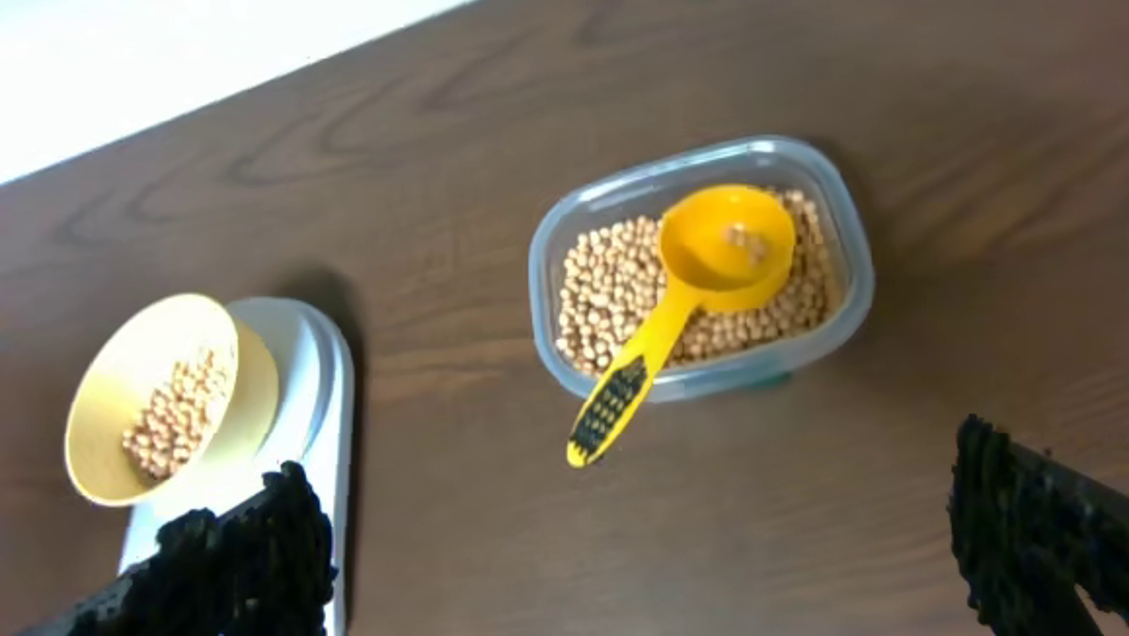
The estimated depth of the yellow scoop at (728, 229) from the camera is 0.325 meters.
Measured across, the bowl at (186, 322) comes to 0.122 meters.
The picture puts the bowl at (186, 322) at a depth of 0.383 meters.
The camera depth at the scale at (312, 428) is 0.375 meters.
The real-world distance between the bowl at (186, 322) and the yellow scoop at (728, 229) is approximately 0.329 meters.
